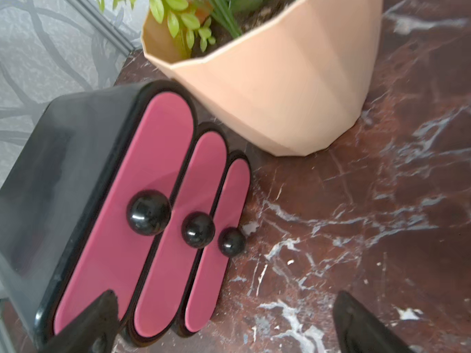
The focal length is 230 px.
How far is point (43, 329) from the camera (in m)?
0.129
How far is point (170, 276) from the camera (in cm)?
20.0
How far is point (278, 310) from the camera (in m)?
0.232
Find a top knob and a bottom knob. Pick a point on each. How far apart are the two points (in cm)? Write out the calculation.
Top knob: at (148, 213), depth ≈ 15.6 cm
Bottom knob: at (231, 241), depth ≈ 24.0 cm
Difference in the image plane ≈ 7.2 cm
Depth difference = 24.0 − 15.6 = 8.4 cm
Straight-line distance = √(difference in the image plane² + depth difference²) = √(7.2² + 8.4²) = 11.1 cm
